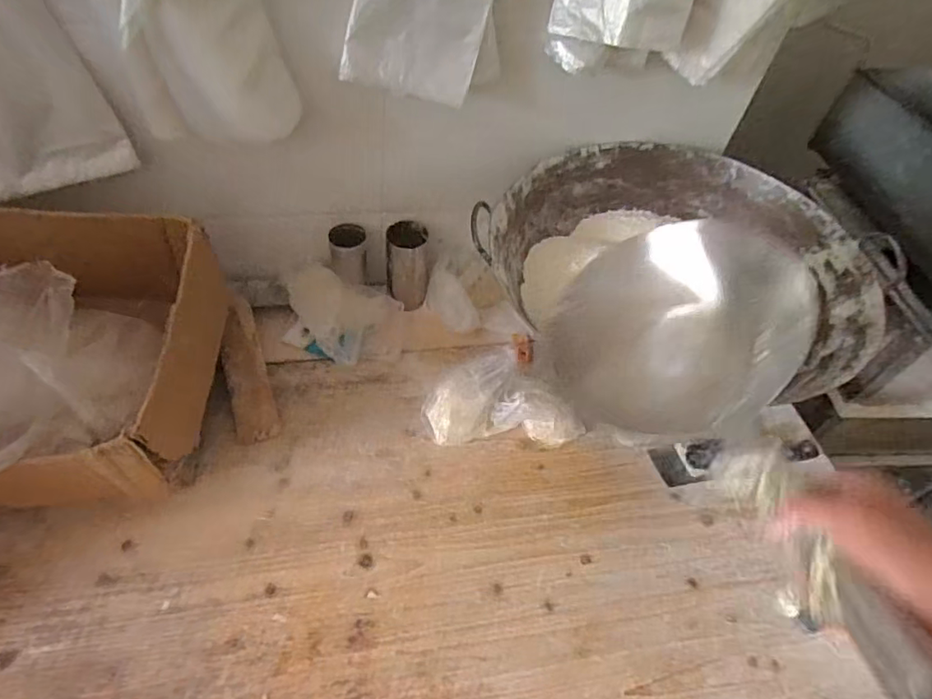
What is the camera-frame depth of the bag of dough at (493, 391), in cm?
88.6
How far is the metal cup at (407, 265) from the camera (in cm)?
100.2
